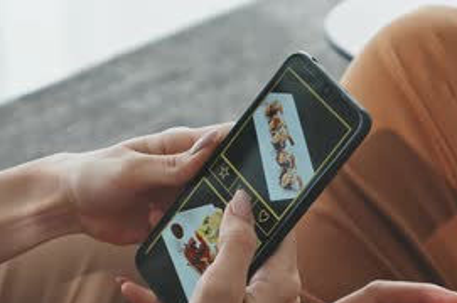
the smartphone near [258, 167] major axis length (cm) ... 17.2
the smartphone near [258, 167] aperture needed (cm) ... 6.7
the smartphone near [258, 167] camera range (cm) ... 100.4
